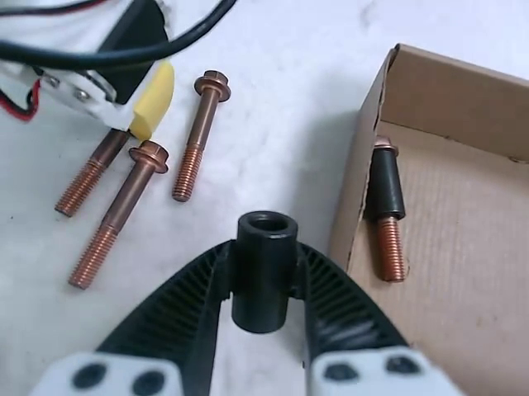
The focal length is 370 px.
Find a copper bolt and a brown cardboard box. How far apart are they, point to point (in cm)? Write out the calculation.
Copper bolt: pixel (212, 87), depth: about 21.5 cm
Brown cardboard box: pixel (455, 115), depth: about 20.8 cm
Offset in the image plane: about 13.7 cm
Depth offset = 21.5 - 20.8 = 0.7 cm
Total distance = sqrt(offset in the image plane^2 + depth offset^2) = sqrt(13.7^2 + 0.7^2) = 13.7 cm
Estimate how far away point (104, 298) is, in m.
0.170
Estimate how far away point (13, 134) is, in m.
0.195
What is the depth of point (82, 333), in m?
0.163
